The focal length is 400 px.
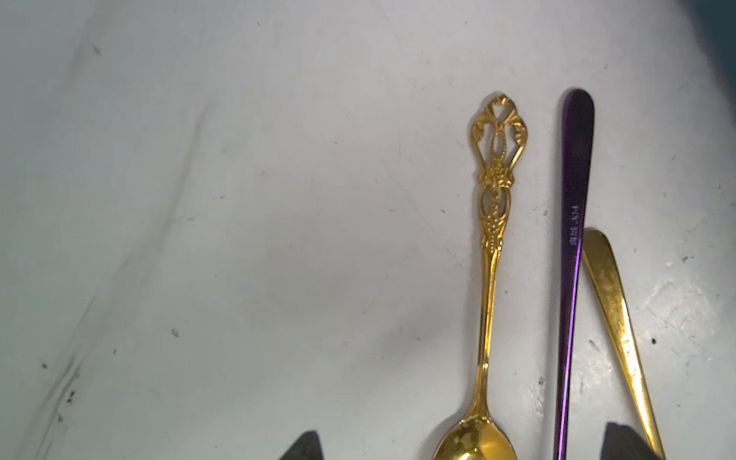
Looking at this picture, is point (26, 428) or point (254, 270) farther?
point (26, 428)

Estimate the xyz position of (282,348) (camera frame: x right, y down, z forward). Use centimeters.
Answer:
(-2.9, 4.1, 16.1)

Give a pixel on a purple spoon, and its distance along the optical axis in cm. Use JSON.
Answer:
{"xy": [569, 290], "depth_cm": 13.3}

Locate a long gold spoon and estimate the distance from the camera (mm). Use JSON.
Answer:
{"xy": [617, 314], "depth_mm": 132}

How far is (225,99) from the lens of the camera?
155 mm

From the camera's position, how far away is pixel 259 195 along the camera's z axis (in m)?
0.16

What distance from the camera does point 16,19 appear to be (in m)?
0.17

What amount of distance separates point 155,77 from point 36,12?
4.4 centimetres

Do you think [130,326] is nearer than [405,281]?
No

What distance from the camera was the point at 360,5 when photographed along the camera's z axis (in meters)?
0.14

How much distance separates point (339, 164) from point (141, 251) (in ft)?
0.26

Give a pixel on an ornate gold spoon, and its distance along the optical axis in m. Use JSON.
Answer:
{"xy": [488, 290], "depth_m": 0.141}

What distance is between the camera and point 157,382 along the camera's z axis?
17.2cm

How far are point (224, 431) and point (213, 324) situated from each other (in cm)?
3.9

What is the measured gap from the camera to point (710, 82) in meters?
0.12

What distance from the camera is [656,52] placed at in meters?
0.12

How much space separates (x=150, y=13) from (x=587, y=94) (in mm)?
154

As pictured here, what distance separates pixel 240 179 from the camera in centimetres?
15.7

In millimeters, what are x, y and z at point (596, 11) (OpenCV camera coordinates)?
(79, -72, 125)

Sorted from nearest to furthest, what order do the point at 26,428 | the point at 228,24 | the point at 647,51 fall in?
1. the point at 647,51
2. the point at 228,24
3. the point at 26,428
